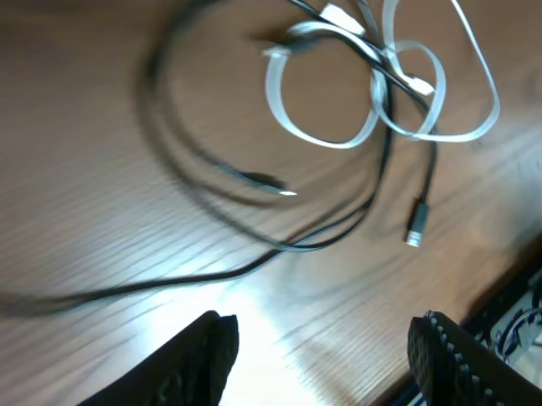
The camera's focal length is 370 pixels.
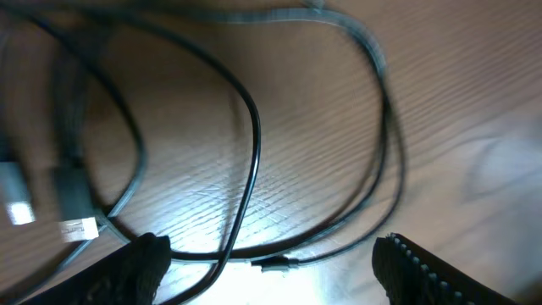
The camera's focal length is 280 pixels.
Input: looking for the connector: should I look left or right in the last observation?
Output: left
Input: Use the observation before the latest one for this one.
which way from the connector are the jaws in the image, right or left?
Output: left
